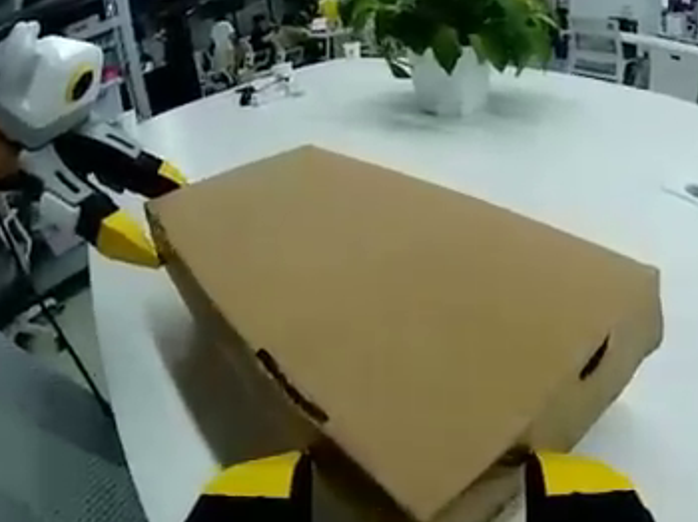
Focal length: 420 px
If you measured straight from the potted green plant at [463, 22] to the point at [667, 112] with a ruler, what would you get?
47.7 centimetres
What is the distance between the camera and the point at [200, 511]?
Roughly 7.9 centimetres from the viewpoint.
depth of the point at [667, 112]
I'd estimate 63.9 centimetres.
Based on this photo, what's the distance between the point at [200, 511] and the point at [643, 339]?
About 16.6 centimetres, straight-line.
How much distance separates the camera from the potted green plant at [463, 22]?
The depth is 56.8 centimetres.
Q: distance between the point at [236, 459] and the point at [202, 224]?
roughly 13.5 centimetres
